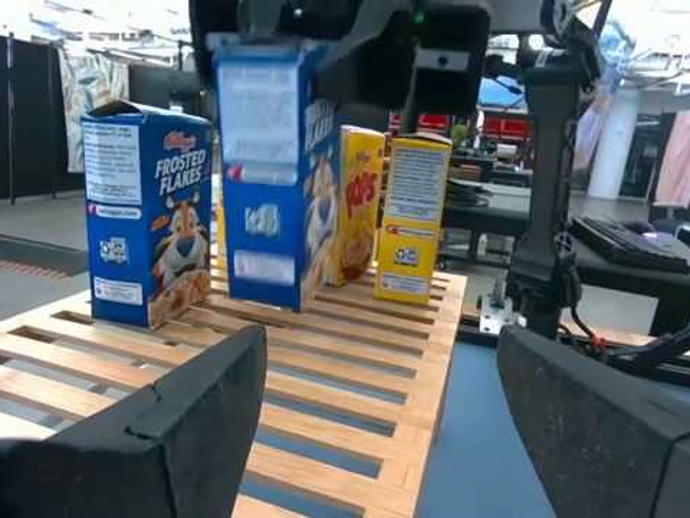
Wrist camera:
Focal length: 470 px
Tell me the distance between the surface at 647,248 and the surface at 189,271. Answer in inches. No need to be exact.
43 inches

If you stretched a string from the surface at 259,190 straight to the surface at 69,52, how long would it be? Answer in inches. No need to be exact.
245 inches

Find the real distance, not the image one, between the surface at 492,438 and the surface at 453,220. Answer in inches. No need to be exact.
27 inches

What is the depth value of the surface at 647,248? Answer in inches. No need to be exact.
42 inches

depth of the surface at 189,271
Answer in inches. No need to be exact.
12 inches

